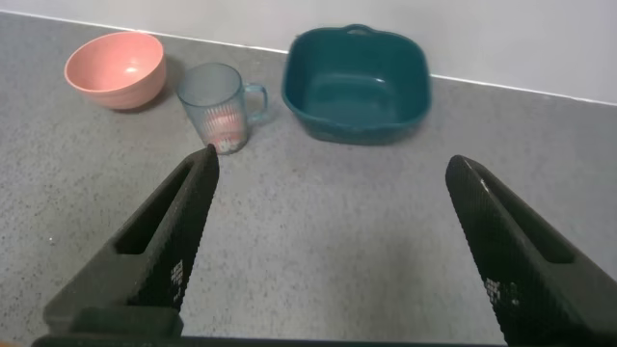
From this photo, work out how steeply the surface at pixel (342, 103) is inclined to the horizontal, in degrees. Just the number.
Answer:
2
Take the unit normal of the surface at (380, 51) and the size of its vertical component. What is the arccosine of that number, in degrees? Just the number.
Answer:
77
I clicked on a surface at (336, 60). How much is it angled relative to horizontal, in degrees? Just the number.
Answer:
74
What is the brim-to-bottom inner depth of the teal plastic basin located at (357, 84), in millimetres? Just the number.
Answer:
81
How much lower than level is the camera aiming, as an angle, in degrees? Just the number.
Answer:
56
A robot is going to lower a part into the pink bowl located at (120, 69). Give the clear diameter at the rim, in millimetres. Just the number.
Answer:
137
